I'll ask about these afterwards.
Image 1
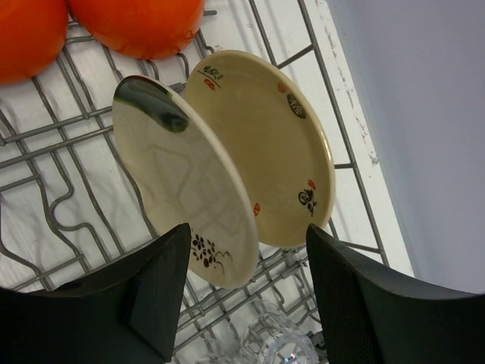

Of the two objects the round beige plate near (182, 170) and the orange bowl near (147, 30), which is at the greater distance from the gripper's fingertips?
orange bowl
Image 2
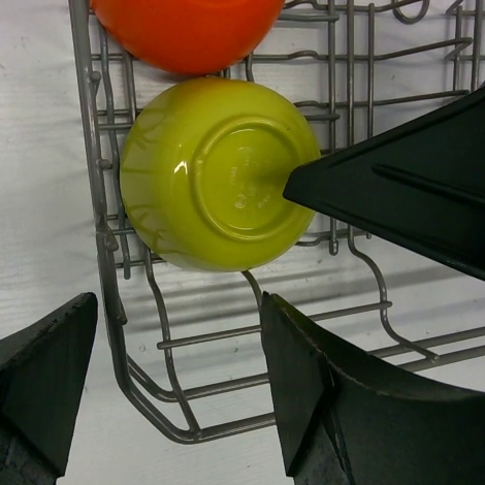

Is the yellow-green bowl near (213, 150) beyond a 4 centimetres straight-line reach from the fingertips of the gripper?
Yes
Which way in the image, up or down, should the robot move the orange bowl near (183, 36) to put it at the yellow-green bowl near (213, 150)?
down
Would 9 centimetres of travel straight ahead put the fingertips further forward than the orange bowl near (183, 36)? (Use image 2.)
No
